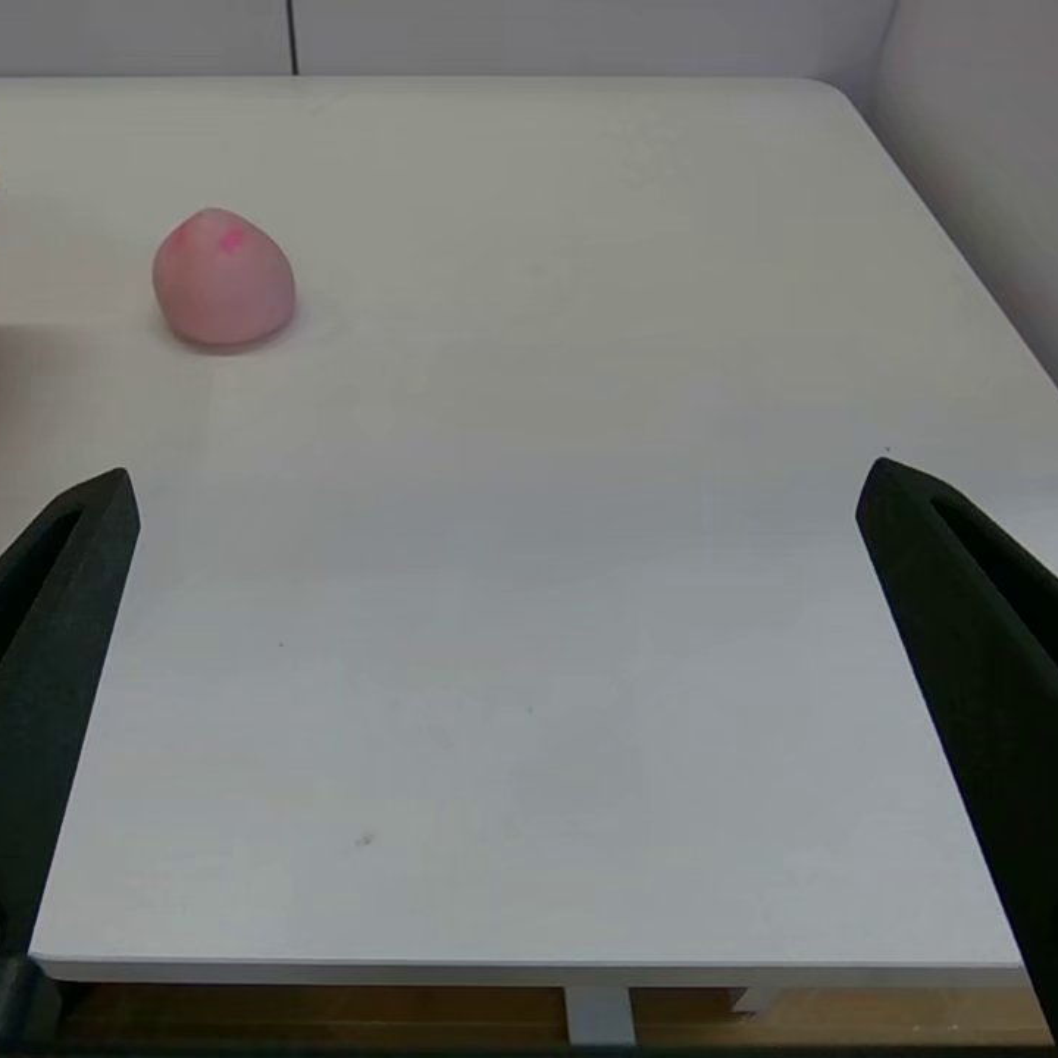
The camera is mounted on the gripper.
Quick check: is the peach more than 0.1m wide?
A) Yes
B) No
B) No
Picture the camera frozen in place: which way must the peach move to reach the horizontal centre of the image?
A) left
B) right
B) right
